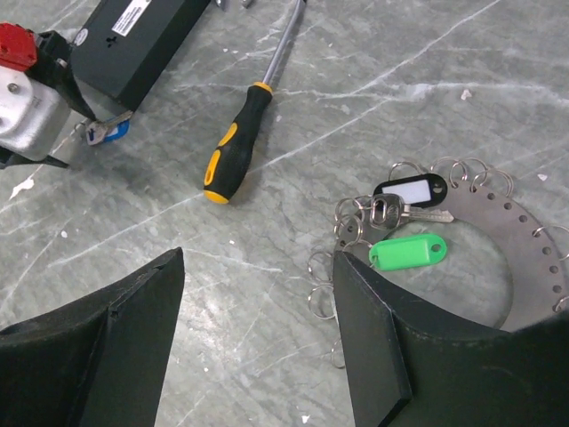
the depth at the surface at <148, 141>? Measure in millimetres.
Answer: Depth: 351 millimetres.
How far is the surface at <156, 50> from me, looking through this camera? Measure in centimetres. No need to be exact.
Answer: The surface at <156, 50> sits about 35 centimetres away.
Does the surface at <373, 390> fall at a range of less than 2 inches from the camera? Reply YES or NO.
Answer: NO
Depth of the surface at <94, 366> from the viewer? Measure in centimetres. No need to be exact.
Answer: Somewhere near 7 centimetres.
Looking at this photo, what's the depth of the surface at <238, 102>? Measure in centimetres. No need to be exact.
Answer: Looks like 33 centimetres.
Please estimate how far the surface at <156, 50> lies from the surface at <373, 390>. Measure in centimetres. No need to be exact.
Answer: roughly 35 centimetres
